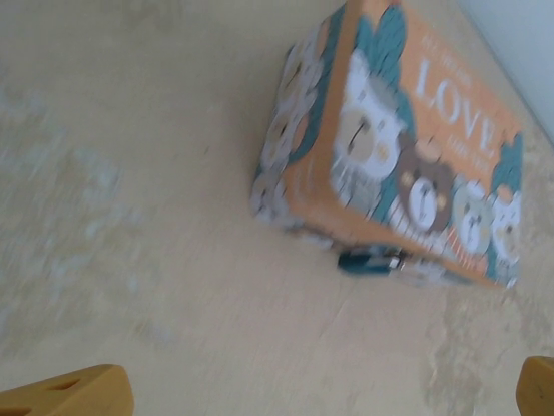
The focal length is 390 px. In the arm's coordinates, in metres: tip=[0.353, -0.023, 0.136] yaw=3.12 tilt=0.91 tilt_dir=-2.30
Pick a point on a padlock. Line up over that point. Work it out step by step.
Padlock: at (371, 262)
Going straight down, the gripper lands at: (156, 343)
Offset right in the picture: about 0.116 m
Offset up in the picture: about 0.046 m
Picture right, in the arm's axes = (cos(yaw), sin(yaw)) = (cos(3.12), sin(3.12)) = (-1.000, 0.022)
Picture up, in the arm's axes = (-sin(yaw), cos(yaw)) = (-0.022, -1.000)
Move = offset right * picture right + offset up * picture up = 0.116 * (-1.000, 0.022) + 0.046 * (-0.022, -1.000) = (-0.117, -0.043) m
Target = tip + move = (0.353, -0.023) + (-0.117, -0.043) = (0.236, -0.066) m
Distance to move = sqrt((-0.117)^2 + (-0.043)^2) = 0.125 m
Lined up to begin with (within 0.02 m)? 0.125 >= 0.02, so no
